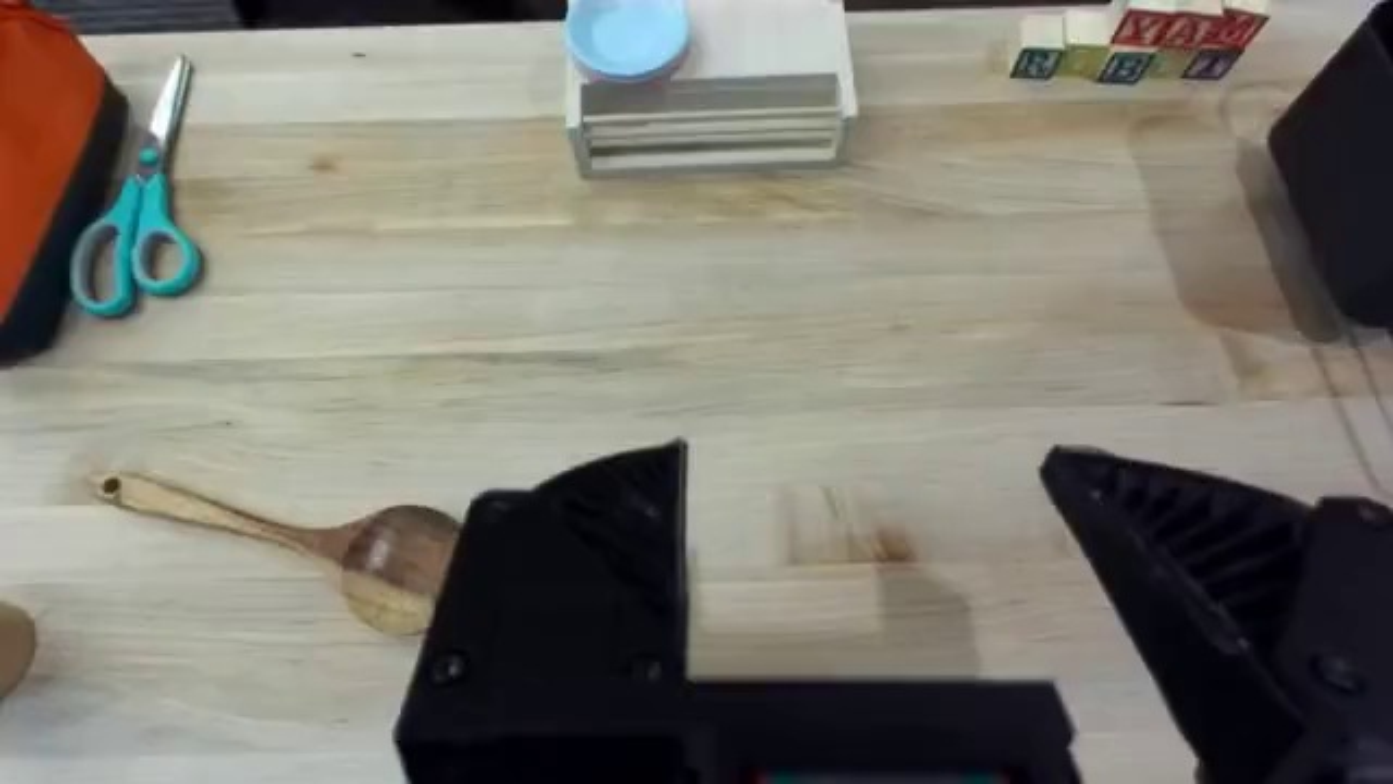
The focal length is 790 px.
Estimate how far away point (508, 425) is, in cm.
48.5
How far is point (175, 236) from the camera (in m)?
0.523
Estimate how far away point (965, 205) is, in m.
0.533
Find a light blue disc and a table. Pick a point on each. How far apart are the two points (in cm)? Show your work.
Light blue disc: pixel (627, 33), depth ≈ 50.5 cm
Table: pixel (719, 327), depth ≈ 50.5 cm
Difference across the image ≈ 19.6 cm
Depth difference = 50.5 - 50.5 = 0.0 cm
Distance = √(difference across the image² + depth difference²) = √(19.6² + 0.0²) = 19.6 cm
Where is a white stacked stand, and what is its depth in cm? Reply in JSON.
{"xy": [708, 99], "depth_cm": 51.5}
